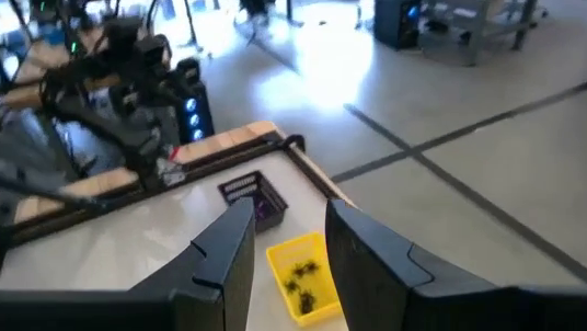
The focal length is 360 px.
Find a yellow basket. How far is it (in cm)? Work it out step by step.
Pixel: (301, 251)
Edge pixels: (292, 239), (321, 320)
Size in the image = sqrt((321 - 292)**2 + (320 - 239)**2) = 86 px
Physical size ~ 15.2 cm
Depth = focal length * physical size / size in the image = 360 * 15.2 / 86 = 63.6 cm
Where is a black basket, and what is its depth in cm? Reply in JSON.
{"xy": [252, 186], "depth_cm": 94.9}
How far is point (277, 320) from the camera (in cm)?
63.1
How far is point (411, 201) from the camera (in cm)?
205.9
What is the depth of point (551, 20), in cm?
412.8
